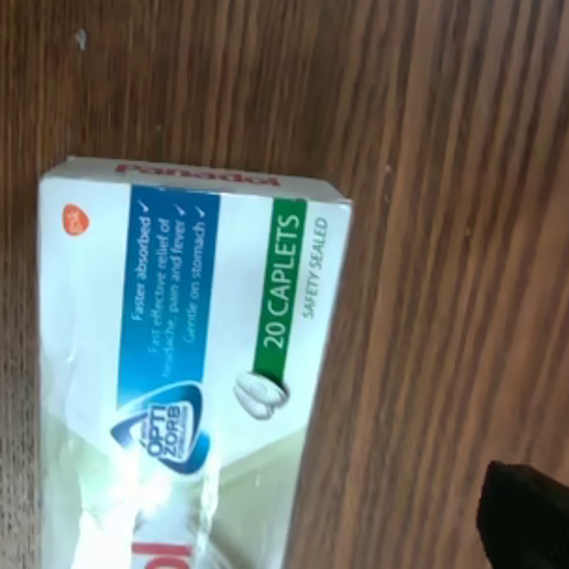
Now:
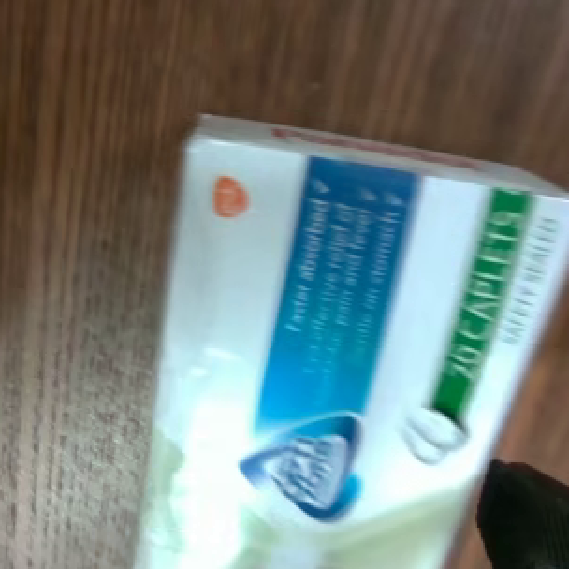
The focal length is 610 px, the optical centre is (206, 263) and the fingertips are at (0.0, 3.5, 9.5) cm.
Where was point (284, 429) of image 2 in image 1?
[140, 399]
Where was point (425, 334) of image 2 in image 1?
[240, 314]
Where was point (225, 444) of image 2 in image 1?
[97, 415]
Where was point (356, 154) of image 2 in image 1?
[175, 180]
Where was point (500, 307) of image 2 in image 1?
[294, 289]
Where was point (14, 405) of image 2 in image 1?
out of view
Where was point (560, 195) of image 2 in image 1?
[330, 200]
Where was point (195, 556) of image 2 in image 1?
[86, 514]
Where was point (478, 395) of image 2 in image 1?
[288, 360]
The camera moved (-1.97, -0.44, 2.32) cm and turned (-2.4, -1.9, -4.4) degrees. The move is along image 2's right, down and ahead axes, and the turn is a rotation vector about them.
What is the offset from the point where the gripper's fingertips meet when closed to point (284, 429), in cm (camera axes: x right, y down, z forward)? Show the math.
Match in image 1: (140, 399)
Lens distortion: small
Corrected for the turn = (140, 399) rotated by (2.4, 1.9, 4.4) degrees = (152, 367)
Shift in x = 152 - 284 = -132 px
Pixels from centre = 152 - 206 = -54 px
Depth = (focal length × move right - pixels from centre × move ahead) / shift = (610 × (-1.97) - (-54) × 2.32) / (-132) = (-1201.7 - (-125.28)) / (-132) = -1076.42 / (-132) = 8.2 cm
Right of the camera = (x - centre x) × depth / focal length = (284 - 206) × 8.2 / 610 = 1.0 cm
Down from the camera = (y - centre y) × depth / focal length = (429 - 263) × 8.2 / 610 = 2.2 cm
From the fingertips = (right, down, depth) - fingertips = (1.0, 2.2, 8.2) - (0.0, 3.5, 9.5) = (1.0, -1.3, -1.3) cm
Would the fingertips close on that exact spot? maybe
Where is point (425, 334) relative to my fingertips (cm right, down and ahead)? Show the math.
Match in image 1: (240, 314)
Lens distortion: small
Corrected for the turn = (240, 314) rotated by (2.4, 1.9, 4.4) degrees = (257, 292)
Shift in x = 257 - 425 = -168 px
Pixels from centre = 257 - 206 = 51 px
Depth = (focal length × move right - pixels from centre × move ahead) / shift = (610 × (-1.97) - 51 × 2.32) / (-168) = (-1201.7 - 118.32) / (-168) = -1320.02 / (-168) = 7.9 cm
Right of the camera = (x - centre x) × depth / focal length = (425 - 206) × 7.9 / 610 = 2.8 cm
Down from the camera = (y - centre y) × depth / focal length = (334 - 263) × 7.9 / 610 = 0.9 cm
From the fingertips = (right, down, depth) - fingertips = (2.8, 0.9, 7.9) - (0.0, 3.5, 9.5) = (2.8, -2.6, -1.6) cm
Would the fingertips close on that exact spot? no
